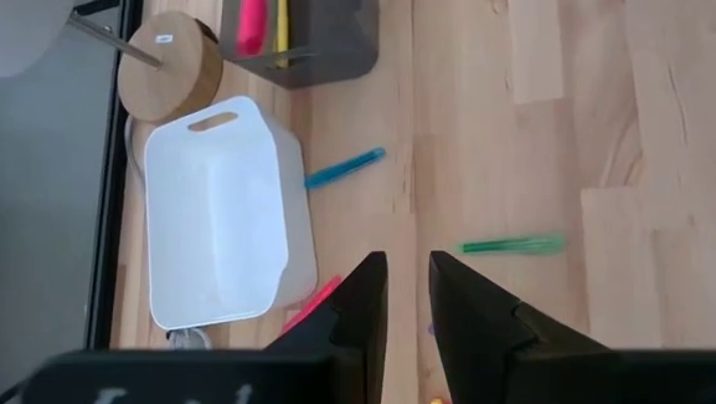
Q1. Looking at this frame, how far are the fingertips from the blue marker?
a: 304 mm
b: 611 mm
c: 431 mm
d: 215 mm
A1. a

